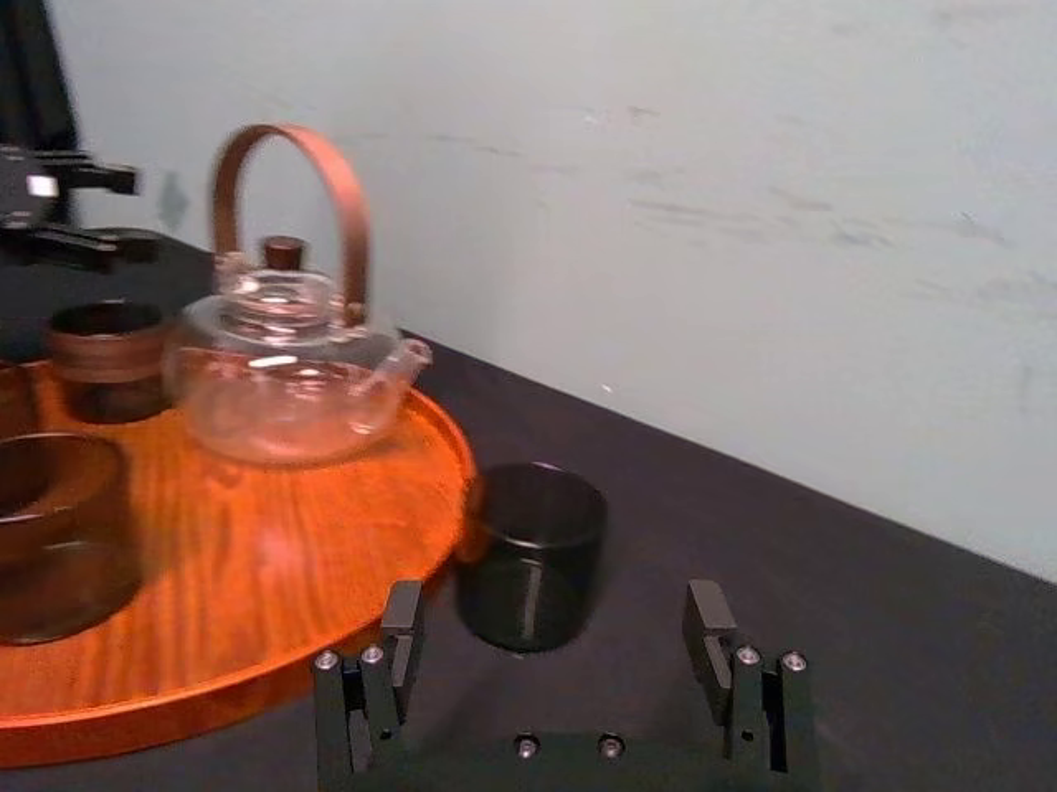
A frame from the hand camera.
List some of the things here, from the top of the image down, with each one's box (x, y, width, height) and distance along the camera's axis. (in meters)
clear glass teapot: [164, 125, 267, 340]; 0.355 m
dark glass cup: [48, 300, 122, 124]; 0.379 m
round wooden tray: [0, 363, 474, 404]; 0.299 m
dark glass cup: [0, 432, 140, 213]; 0.243 m
dark glass cup: [454, 464, 154, 188]; 0.258 m

